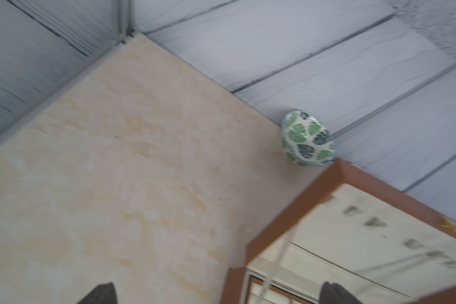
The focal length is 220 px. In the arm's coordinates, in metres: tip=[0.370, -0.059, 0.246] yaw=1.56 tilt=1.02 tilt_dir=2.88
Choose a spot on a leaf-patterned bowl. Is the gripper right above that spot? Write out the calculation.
Leaf-patterned bowl: pixel (308, 145)
Where the gripper would land: (144, 293)
Gap right in the picture: about 0.304 m
Gap up in the picture: about 0.263 m
Picture right, in the arm's axes = (cos(yaw), sin(yaw)) = (cos(1.56), sin(1.56)) = (0.011, 1.000)
Picture up, in the arm's axes = (-sin(yaw), cos(yaw)) = (-1.000, 0.011)
Move = gap right * picture right + gap up * picture up = 0.304 * (0.011, 1.000) + 0.263 * (-1.000, 0.011) = (-0.260, 0.307) m
Goal = tip + move = (0.370, -0.059) + (-0.260, 0.307) = (0.110, 0.248) m
Distance to move = sqrt((-0.260)^2 + 0.307^2) = 0.402 m
Lined up (within 0.02 m)? 0.402 >= 0.02, so no
